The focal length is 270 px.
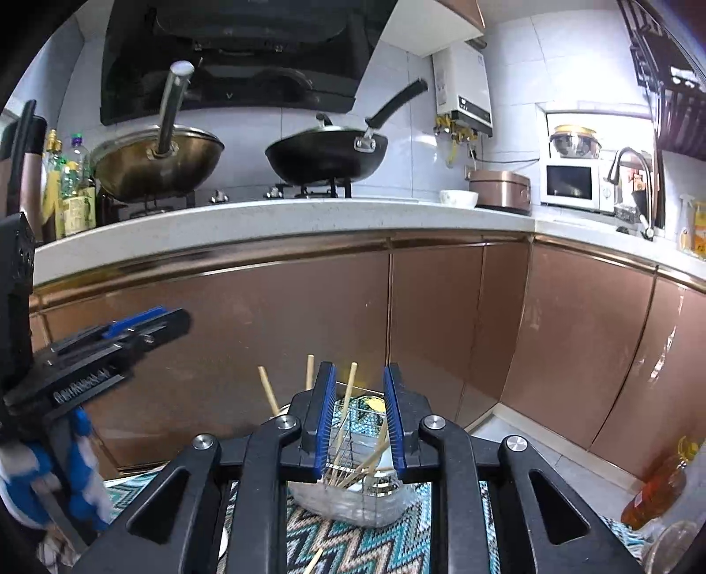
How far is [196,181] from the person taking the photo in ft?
1.562

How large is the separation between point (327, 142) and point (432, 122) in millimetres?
910

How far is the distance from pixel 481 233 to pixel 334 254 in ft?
1.271

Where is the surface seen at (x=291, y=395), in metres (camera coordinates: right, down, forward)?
(-0.113, 0.156, 0.421)

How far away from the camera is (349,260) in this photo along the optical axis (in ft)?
1.352

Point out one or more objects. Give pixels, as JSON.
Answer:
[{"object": "zigzag cloth", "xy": [353, 545]}, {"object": "clear holder", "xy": [353, 499]}]

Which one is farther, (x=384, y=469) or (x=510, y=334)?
(x=510, y=334)

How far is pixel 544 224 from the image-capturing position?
2.296 feet

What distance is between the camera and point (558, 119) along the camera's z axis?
897mm

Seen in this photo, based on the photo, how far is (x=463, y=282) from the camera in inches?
23.18

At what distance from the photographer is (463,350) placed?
66.9cm

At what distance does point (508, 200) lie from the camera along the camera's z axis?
105.8 cm

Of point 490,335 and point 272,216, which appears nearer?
point 272,216

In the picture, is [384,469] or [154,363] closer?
[384,469]

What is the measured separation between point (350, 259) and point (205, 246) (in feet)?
0.699

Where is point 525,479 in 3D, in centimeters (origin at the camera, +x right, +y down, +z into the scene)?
(4.5, 4.8, 5.1)

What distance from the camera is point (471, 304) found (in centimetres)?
63.0

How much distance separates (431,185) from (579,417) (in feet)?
3.895
